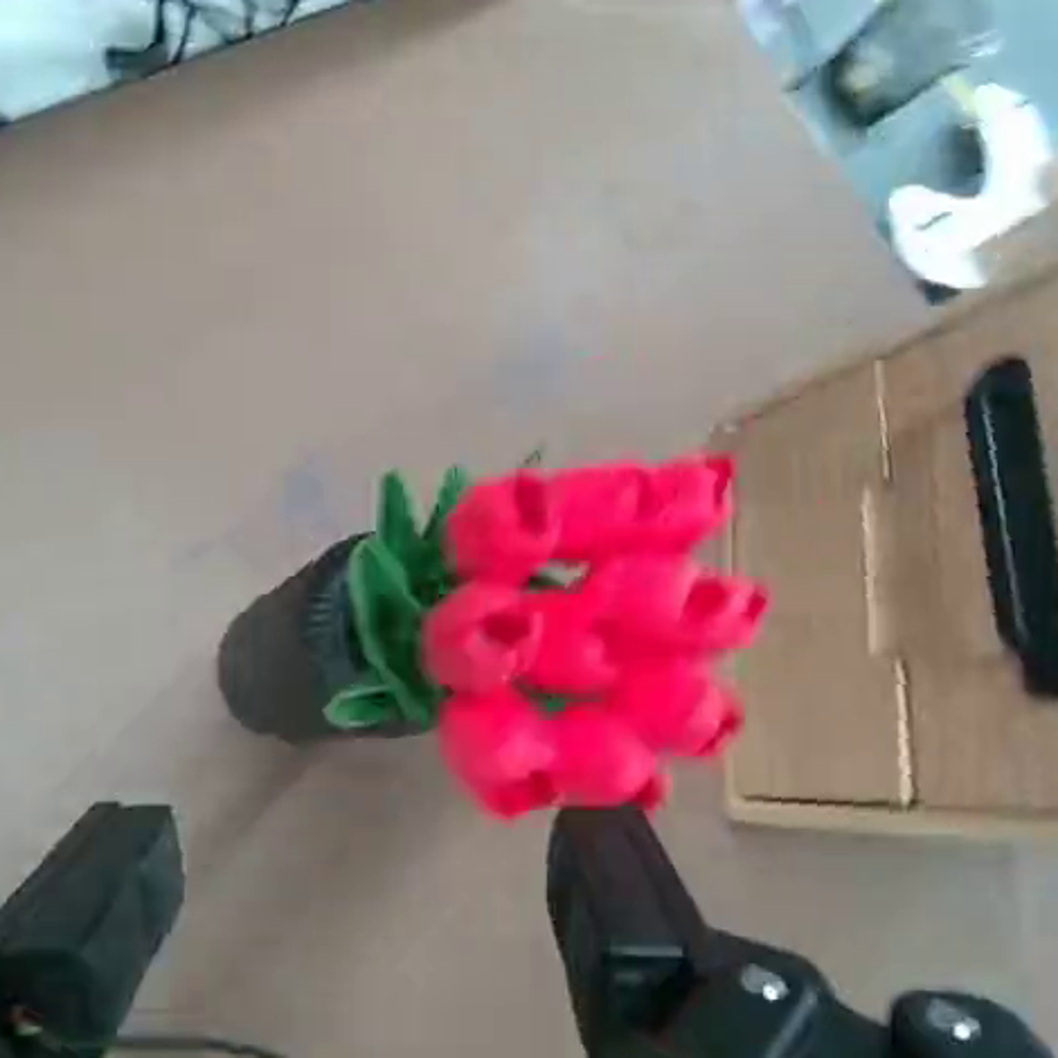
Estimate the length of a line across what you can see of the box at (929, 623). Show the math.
True span ~ 32.4 cm
Endpoints: (929, 329), (929, 831)
Span in the image = 831 - 329 = 502 px
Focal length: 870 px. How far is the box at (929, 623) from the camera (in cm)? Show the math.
Depth = focal length * true span / span in the image = 870 * 32.4 / 502 = 56.2 cm
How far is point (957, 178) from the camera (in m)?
2.39
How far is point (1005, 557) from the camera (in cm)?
47.1
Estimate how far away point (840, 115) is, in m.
2.25
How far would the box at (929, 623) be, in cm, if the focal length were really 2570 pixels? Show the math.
Depth = focal length * true span / span in the image = 2570 * 32.4 / 502 = 165.9 cm
